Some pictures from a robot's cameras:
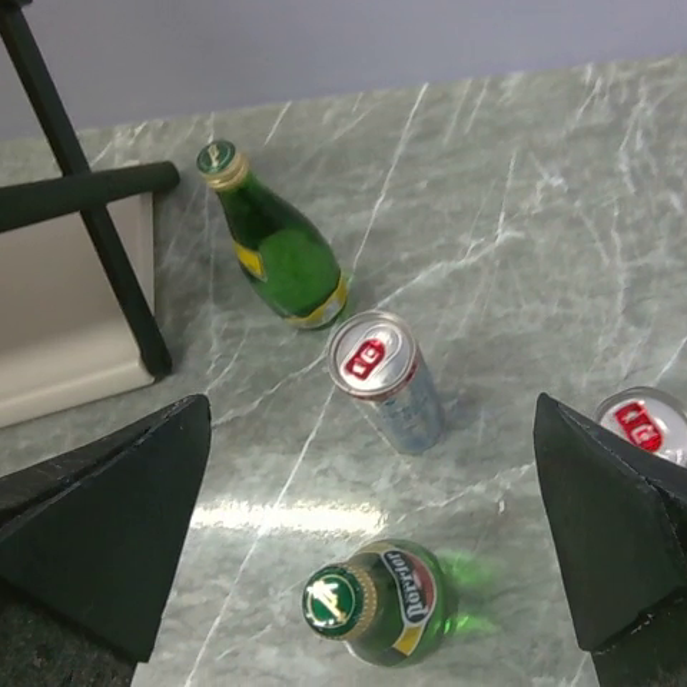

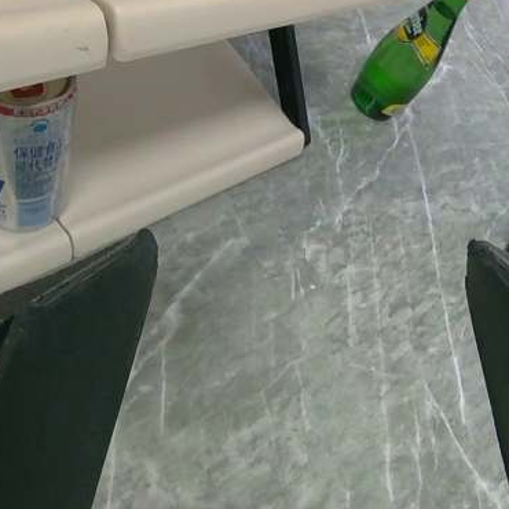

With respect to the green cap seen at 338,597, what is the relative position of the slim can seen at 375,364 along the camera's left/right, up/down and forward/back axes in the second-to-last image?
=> 1.2 centimeters right / 8.6 centimeters up / 9.7 centimeters forward
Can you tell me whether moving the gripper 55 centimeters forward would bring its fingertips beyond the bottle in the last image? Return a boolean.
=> true
